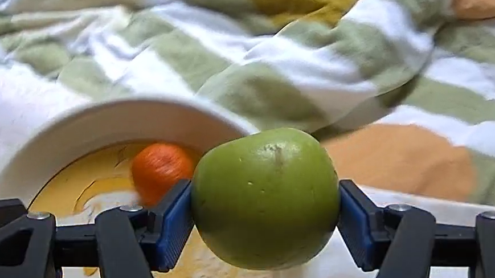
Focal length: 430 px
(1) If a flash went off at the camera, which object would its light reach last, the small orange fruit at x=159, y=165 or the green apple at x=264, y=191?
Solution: the small orange fruit
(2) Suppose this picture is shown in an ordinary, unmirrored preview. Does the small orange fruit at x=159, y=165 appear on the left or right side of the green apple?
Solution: left
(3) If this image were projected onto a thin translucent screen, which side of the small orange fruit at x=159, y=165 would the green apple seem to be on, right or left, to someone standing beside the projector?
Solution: right
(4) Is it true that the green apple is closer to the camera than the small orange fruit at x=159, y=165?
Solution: yes
